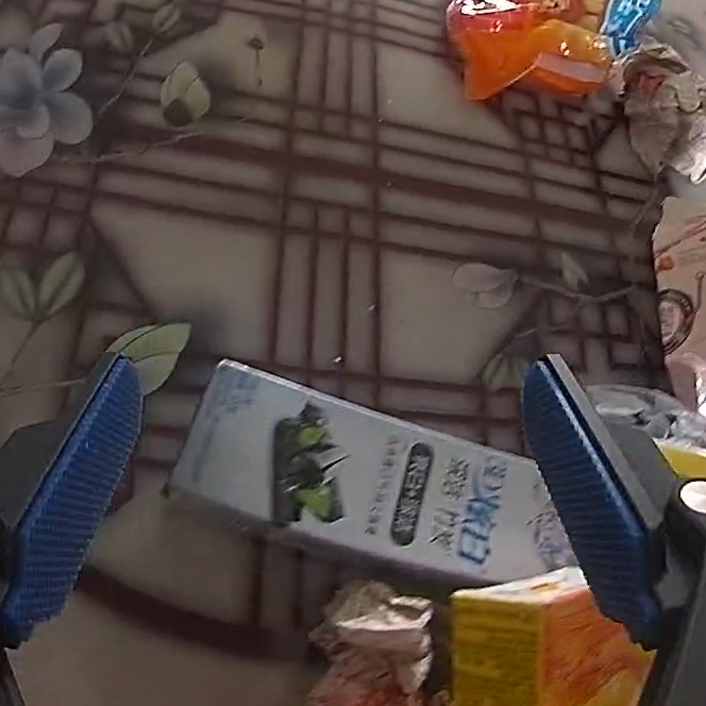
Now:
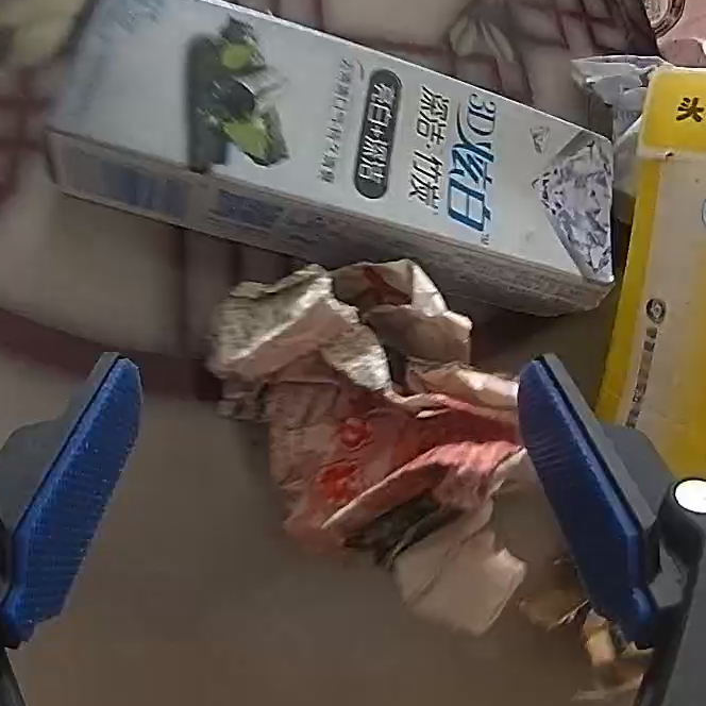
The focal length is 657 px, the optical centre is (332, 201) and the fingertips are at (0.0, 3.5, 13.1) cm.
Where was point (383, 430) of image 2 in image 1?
out of view
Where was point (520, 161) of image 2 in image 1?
[520, 507]
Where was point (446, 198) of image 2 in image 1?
[458, 542]
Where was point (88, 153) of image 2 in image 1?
[198, 501]
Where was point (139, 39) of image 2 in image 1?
[238, 419]
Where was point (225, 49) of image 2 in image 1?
[302, 429]
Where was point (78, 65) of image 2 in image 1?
[192, 438]
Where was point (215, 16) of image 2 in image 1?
[295, 401]
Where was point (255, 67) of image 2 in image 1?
[324, 445]
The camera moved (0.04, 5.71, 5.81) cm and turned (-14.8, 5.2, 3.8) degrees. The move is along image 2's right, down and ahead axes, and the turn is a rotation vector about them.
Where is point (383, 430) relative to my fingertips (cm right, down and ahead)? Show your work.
In image 1: out of view, so can't triangulate
Depth: about 13.8 cm
Right of the camera: about 1.1 cm
Down from the camera: about 5.0 cm
Offset = (right, down, depth) - fingertips = (1.1, 5.0, 13.8) - (0.0, 3.5, 13.1) = (1.1, 1.5, 0.7) cm
Would the fingertips close on that exact spot? maybe
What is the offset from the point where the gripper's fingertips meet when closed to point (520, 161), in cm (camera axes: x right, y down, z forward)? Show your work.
In image 1: (520, 507)
Lens distortion: too large to triangulate
Depth: about 17.1 cm
Right of the camera: about 5.1 cm
Down from the camera: about -1.1 cm
Offset = (right, down, depth) - fingertips = (5.1, -1.1, 17.1) - (0.0, 3.5, 13.1) = (5.1, -4.6, 4.0) cm
Would the fingertips close on that exact spot? no
